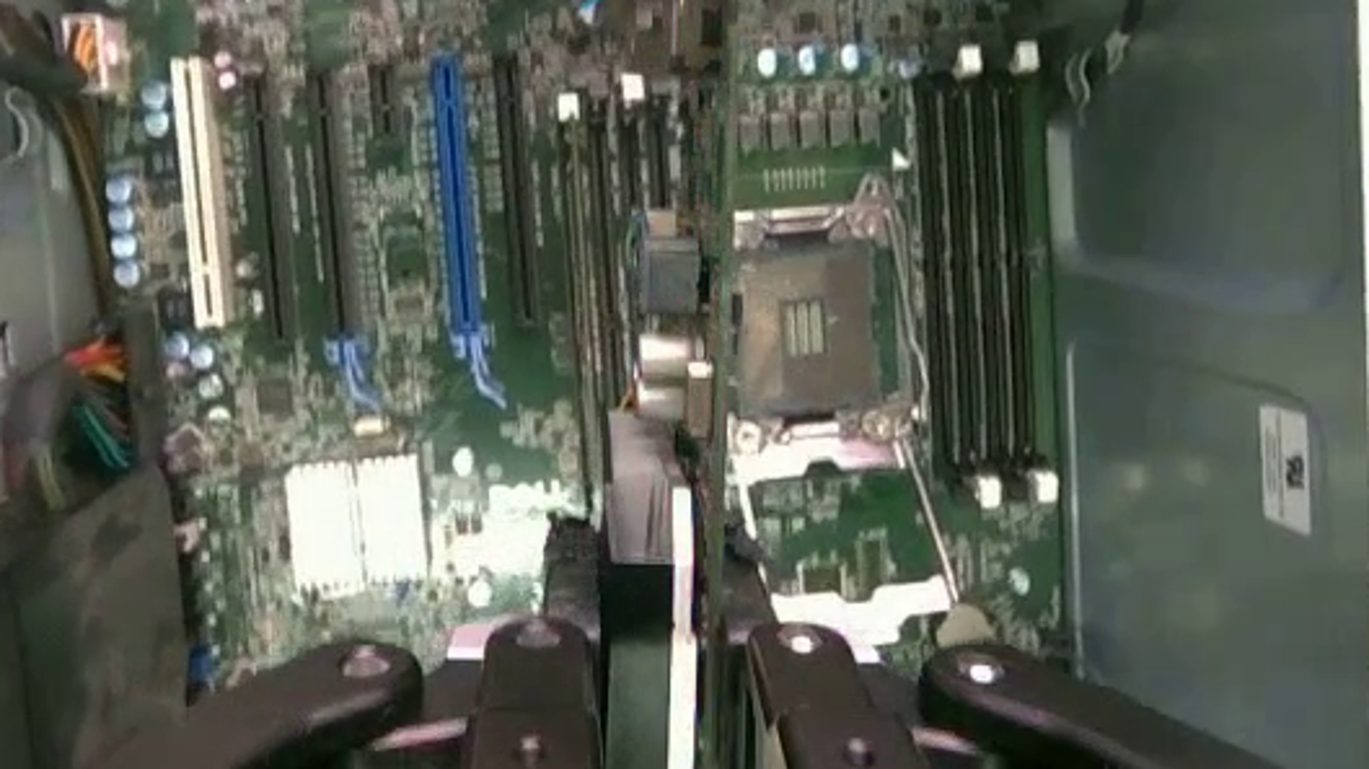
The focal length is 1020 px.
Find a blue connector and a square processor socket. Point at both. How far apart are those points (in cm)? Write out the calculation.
Blue connector: pixel (467, 332), depth ~ 33.7 cm
Square processor socket: pixel (806, 293), depth ~ 35.2 cm
Offset across the image ~ 11.6 cm
Depth offset = 35.2 - 33.7 = 1.5 cm
Total distance = sqrt(offset across the image**2 + depth offset**2) = sqrt(11.6**2 + 1.5**2) = 11.7 cm
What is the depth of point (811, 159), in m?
0.352
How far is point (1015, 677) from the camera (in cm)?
9.7
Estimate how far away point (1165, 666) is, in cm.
30.8
